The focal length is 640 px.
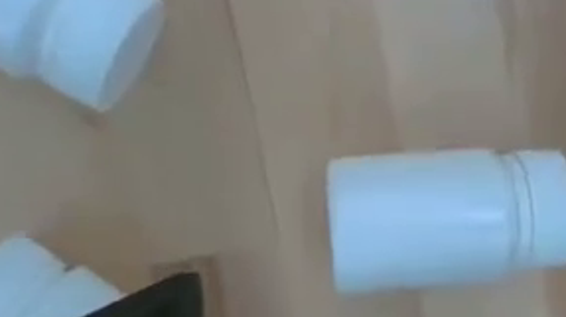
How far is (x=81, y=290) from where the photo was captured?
0.202 m

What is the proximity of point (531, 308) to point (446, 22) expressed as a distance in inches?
4.05

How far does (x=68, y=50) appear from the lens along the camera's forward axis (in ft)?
0.558

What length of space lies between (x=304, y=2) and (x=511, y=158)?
79 millimetres

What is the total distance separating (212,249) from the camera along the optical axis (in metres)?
0.215

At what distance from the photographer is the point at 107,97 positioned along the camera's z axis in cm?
18.3

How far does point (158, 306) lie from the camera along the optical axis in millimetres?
93

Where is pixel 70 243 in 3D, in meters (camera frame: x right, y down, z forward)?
(-0.068, 0.028, 0.217)

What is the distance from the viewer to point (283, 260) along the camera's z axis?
21.5cm

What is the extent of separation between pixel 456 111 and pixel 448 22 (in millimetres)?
28

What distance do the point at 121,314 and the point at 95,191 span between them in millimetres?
130

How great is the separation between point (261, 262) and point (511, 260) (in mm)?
83

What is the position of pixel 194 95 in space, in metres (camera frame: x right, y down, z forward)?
(-0.027, -0.019, 0.207)

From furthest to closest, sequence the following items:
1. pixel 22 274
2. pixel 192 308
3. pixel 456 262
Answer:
pixel 22 274 → pixel 456 262 → pixel 192 308

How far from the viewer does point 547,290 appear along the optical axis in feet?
0.694

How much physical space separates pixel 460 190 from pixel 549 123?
55mm

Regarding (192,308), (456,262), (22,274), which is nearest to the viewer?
(192,308)

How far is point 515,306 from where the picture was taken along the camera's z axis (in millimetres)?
213

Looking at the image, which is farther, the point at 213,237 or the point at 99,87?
the point at 213,237

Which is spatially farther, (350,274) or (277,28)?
(277,28)

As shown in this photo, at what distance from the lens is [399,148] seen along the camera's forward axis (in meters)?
0.206

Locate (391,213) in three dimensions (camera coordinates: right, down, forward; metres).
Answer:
(0.029, 0.015, 0.170)
